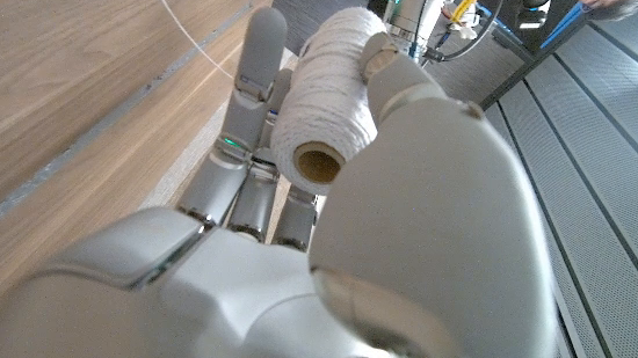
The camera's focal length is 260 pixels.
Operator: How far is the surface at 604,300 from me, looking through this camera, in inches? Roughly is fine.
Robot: 36
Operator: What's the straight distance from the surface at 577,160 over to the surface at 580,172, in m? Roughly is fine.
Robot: 0.05
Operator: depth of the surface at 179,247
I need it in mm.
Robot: 64
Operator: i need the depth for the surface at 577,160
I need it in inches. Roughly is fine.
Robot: 45
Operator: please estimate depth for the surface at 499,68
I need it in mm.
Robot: 1641
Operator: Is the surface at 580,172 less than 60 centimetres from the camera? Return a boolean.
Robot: False
